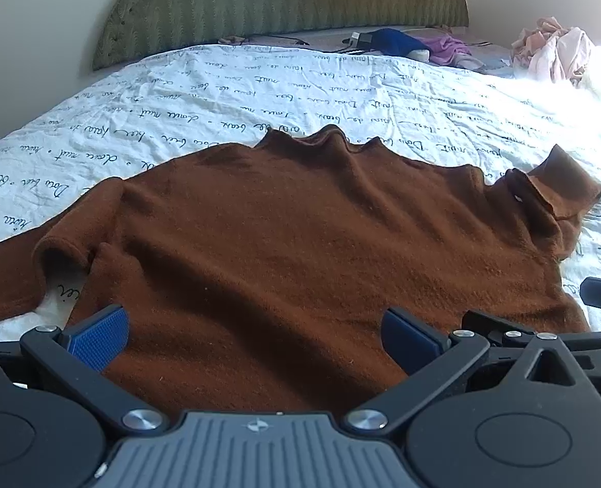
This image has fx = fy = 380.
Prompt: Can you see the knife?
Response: No

Prompt: Distance from camera: which is greater, point (222,211) or point (241,265)?
Response: Point (222,211)

Prompt: So how far away from us is the brown sweater located at (303,255) in this picture?
Response: 30.9 centimeters

